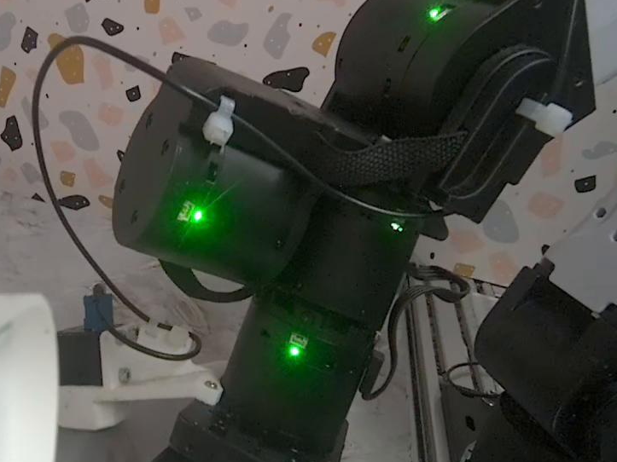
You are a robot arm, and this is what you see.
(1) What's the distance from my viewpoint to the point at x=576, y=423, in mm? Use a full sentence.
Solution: Judging by eye, the point at x=576, y=423 is 359 mm from the camera.
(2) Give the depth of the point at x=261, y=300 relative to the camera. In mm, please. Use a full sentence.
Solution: Looking through the camera, the point at x=261, y=300 is about 245 mm away.
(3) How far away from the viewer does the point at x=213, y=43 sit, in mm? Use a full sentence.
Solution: The depth of the point at x=213, y=43 is 652 mm.
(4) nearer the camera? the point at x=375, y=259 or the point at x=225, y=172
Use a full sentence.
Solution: Out of the point at x=375, y=259 and the point at x=225, y=172, closest to the camera is the point at x=225, y=172.
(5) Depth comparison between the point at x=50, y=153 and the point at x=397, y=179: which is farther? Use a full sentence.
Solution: When the point at x=50, y=153 and the point at x=397, y=179 are compared by camera distance, the farther is the point at x=50, y=153.
